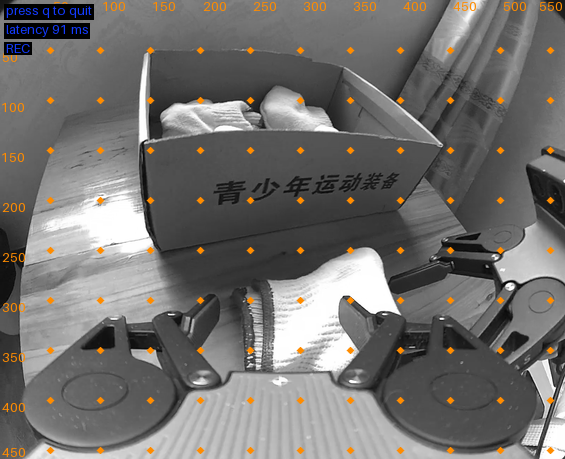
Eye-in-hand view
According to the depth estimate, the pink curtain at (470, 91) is 626 millimeters from the camera.
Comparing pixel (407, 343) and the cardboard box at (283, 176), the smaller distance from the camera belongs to pixel (407, 343).
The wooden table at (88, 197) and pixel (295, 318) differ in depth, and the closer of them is pixel (295, 318).
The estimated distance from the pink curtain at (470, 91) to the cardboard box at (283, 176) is 914 millimeters.
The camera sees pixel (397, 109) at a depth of 280 millimeters.
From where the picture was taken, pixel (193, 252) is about 215 millimeters away.
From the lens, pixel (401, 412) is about 40 millimeters away.
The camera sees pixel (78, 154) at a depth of 247 millimeters.
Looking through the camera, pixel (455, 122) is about 767 millimeters away.
